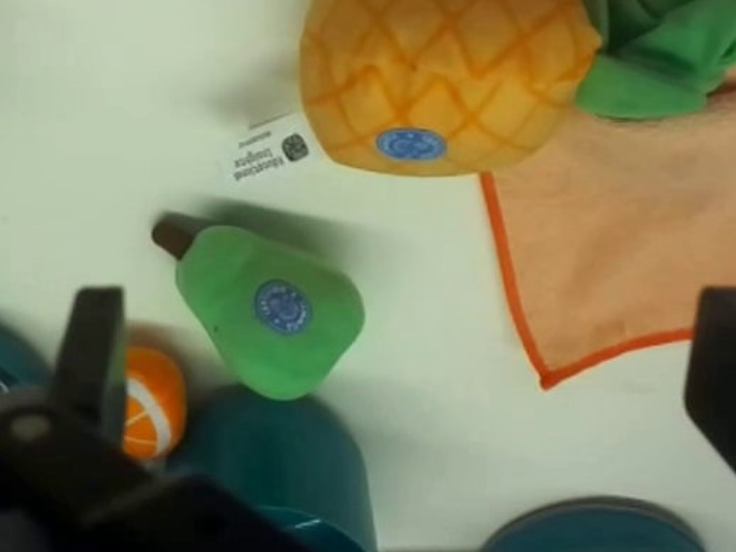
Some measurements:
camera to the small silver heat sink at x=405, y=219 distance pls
I can't answer that: there isn't a small silver heat sink in the photo.
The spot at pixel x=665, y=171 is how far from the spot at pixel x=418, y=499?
About 23.5cm apart.
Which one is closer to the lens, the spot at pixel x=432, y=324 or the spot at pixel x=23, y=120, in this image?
The spot at pixel x=23, y=120, it seems.
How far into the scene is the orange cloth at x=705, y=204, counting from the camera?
45.0cm or so.
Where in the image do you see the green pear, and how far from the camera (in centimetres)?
x=277, y=305, 43.1cm
